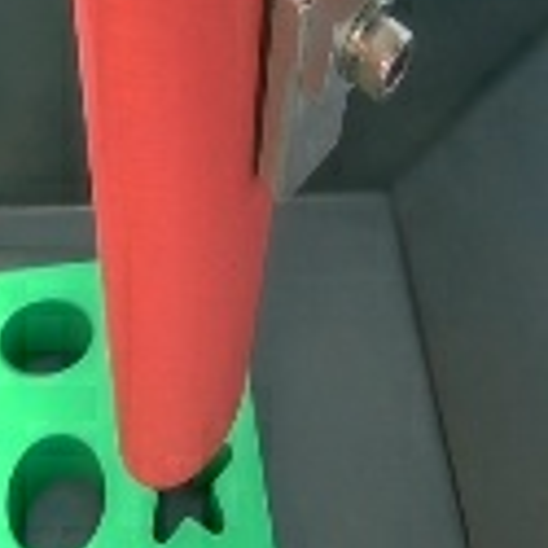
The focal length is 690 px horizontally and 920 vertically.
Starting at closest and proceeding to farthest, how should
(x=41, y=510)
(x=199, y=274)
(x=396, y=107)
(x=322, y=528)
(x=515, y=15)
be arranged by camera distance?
(x=199, y=274), (x=41, y=510), (x=322, y=528), (x=515, y=15), (x=396, y=107)

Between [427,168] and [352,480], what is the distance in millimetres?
184

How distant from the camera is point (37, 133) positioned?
1.507 feet

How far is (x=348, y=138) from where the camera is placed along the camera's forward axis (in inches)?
19.88

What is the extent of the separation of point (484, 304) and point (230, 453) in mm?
186

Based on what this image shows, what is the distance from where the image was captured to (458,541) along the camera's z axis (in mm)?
435

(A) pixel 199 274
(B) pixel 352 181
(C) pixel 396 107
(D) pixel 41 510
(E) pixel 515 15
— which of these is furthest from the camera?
(B) pixel 352 181

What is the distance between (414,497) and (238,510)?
126mm

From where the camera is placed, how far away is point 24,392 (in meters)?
0.38

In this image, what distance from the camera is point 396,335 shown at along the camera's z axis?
1.602 feet

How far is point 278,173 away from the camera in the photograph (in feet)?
0.43

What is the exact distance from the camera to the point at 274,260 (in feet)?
1.64

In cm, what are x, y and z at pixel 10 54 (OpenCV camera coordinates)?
(-17.2, -10.8, 42.6)

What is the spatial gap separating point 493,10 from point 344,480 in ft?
0.81

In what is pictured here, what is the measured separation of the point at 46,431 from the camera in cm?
37.3

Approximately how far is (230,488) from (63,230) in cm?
20.0

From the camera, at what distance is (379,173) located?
1.732ft

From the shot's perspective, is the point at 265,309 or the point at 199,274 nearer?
the point at 199,274

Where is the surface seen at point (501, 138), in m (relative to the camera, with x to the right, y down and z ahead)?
(0.153, -0.070, 0.481)

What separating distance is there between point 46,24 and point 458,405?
0.32 meters

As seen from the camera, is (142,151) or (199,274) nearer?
(142,151)

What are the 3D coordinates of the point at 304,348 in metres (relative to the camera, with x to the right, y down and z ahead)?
(0.020, 0.037, 0.474)

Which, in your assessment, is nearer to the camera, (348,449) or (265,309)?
(348,449)
